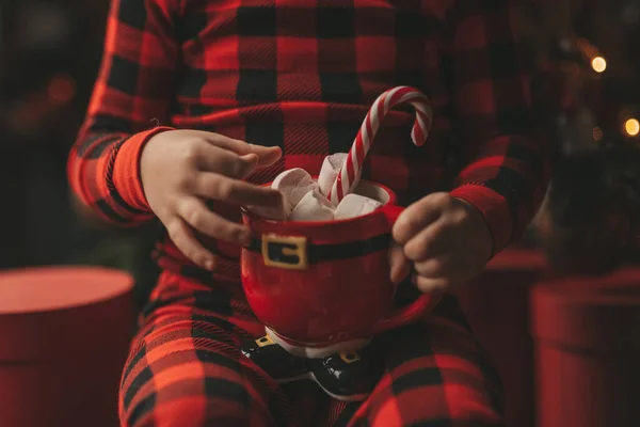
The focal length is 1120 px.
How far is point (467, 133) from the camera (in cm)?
90.0
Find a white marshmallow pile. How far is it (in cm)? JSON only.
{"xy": [316, 195], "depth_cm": 70.4}
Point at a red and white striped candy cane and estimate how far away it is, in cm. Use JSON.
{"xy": [372, 129], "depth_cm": 70.0}
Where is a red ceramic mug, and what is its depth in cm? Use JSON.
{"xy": [326, 274], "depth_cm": 67.3}
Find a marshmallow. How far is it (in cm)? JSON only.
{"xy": [355, 206], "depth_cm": 69.3}
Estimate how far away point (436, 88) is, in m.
0.866
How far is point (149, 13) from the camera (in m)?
0.860
